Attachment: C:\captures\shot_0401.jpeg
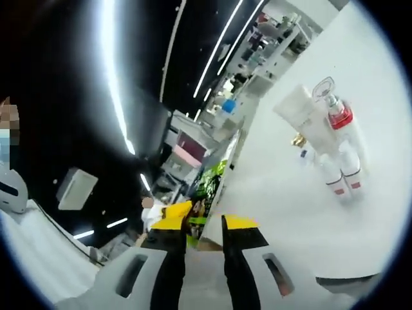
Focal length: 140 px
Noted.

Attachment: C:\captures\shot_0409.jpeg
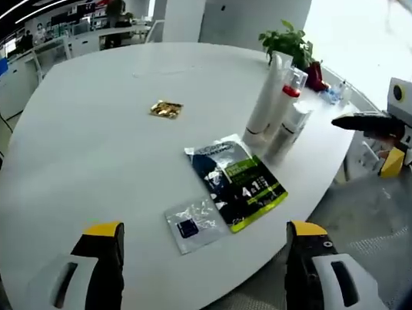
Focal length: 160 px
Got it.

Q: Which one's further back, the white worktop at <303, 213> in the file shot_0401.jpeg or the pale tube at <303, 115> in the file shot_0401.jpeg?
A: the white worktop
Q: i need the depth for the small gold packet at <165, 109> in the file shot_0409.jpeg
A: ~0.356 metres
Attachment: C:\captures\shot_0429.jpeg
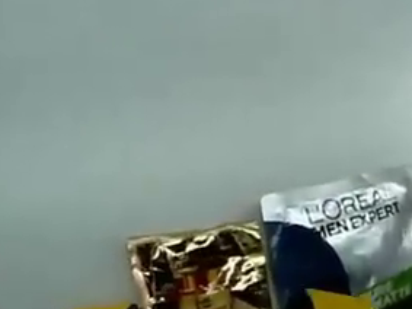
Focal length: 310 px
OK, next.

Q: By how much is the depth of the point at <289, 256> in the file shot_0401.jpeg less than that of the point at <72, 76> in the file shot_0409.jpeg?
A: 0.275 metres
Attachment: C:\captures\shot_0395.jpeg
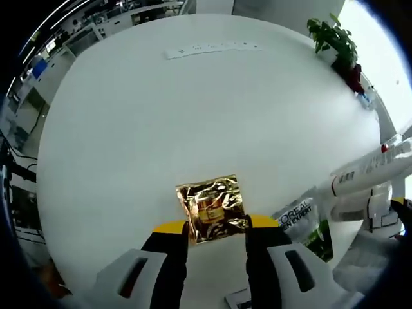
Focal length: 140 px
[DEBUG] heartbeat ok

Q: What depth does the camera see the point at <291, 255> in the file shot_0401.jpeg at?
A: ~0.160 metres
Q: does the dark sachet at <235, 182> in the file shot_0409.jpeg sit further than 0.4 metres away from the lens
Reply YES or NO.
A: NO
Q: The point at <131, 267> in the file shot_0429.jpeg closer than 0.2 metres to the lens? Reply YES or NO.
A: YES
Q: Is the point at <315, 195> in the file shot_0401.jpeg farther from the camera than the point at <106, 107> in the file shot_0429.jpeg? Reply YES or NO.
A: YES
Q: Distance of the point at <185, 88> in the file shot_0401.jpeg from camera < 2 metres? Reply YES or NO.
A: NO
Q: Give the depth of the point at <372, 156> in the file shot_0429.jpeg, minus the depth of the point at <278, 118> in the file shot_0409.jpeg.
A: -0.111 metres
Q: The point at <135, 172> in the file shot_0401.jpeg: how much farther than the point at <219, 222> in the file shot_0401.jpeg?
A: ~3.346 metres
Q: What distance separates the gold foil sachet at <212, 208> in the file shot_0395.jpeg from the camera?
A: ~0.120 metres
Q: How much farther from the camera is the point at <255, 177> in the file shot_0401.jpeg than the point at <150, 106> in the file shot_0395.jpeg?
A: 0.297 metres
